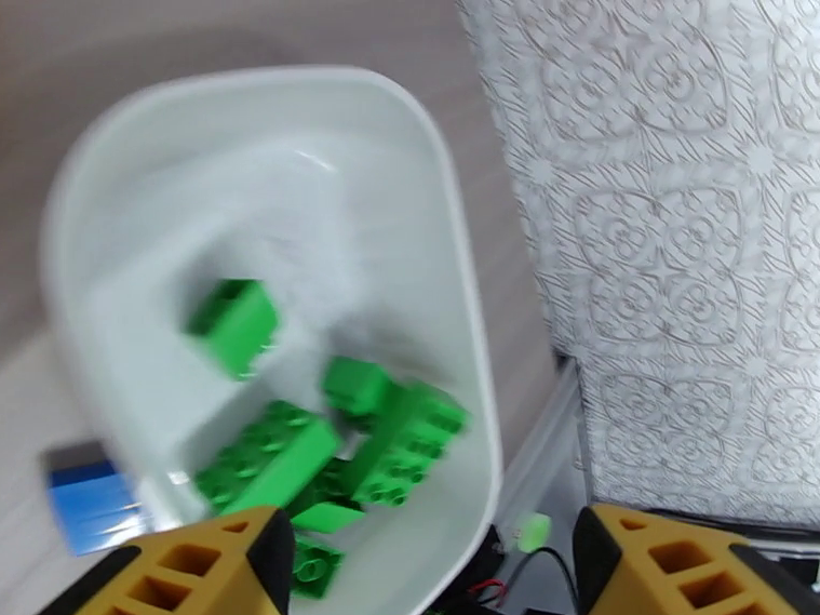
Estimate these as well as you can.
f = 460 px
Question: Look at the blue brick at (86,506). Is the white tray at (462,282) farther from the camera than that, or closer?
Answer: Farther.

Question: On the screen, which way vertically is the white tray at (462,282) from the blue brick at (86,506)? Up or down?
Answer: Up.

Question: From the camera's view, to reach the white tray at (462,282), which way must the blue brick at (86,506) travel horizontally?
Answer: Right.

